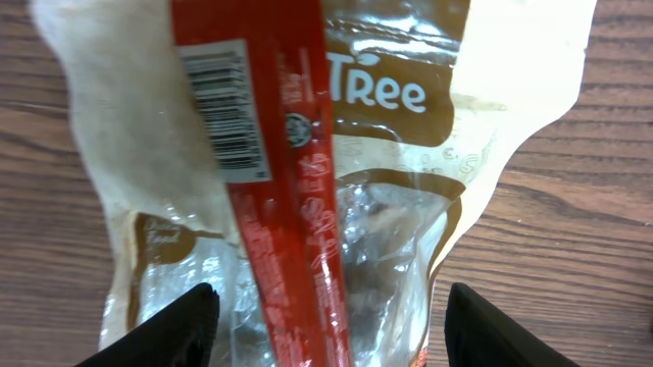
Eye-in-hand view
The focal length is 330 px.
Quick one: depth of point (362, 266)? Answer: 110 millimeters
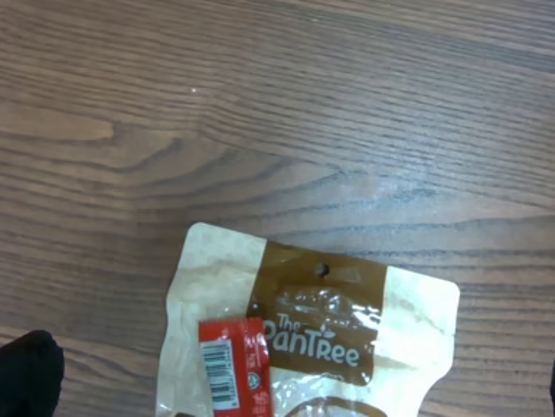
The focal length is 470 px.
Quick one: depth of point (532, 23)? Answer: 266 millimeters
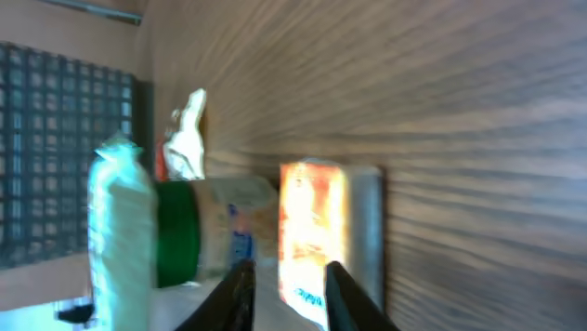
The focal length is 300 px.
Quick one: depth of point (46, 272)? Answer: 788 millimeters
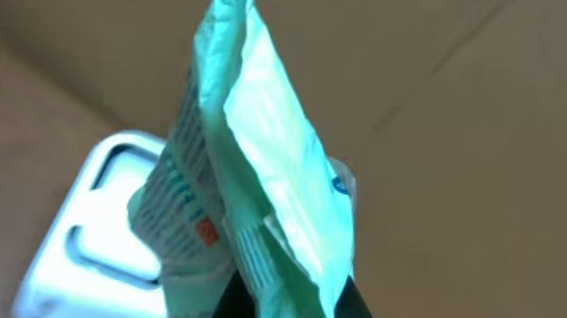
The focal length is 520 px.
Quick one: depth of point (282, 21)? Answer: 337 millimeters
